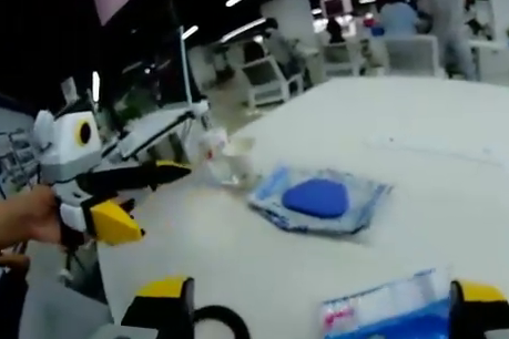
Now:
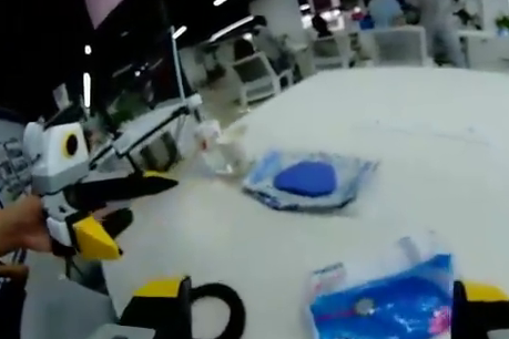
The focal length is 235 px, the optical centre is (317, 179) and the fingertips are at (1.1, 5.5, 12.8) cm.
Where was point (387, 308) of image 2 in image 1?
out of view
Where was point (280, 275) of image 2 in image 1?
[287, 302]
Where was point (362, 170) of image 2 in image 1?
[375, 193]
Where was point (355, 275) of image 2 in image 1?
[367, 312]
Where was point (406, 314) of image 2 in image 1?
out of view
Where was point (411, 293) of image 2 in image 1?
[424, 330]
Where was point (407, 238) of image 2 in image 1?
[422, 274]
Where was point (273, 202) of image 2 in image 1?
[281, 222]
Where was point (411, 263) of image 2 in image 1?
[426, 300]
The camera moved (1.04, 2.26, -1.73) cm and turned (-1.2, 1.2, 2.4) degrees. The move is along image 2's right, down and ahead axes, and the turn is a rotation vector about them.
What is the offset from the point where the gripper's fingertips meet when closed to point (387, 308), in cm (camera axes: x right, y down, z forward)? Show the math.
In image 1: out of view, so can't triangulate
Depth ≈ 17.8 cm
Right of the camera ≈ 6.1 cm
Down from the camera ≈ 11.4 cm
Offset = (right, down, depth) - fingertips = (6.1, 11.4, 17.8) - (1.1, 5.5, 12.8) = (5.0, 5.9, 5.0) cm
Would the fingertips close on that exact spot? no
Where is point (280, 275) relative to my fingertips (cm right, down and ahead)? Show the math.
In image 1: (287, 302)
Lens distortion: too large to triangulate
Depth ≈ 25.0 cm
Right of the camera ≈ -4.3 cm
Down from the camera ≈ 10.9 cm
Offset = (right, down, depth) - fingertips = (-4.3, 10.9, 25.0) - (1.1, 5.5, 12.8) = (-5.4, 5.4, 12.2) cm
Would the fingertips close on that exact spot? no
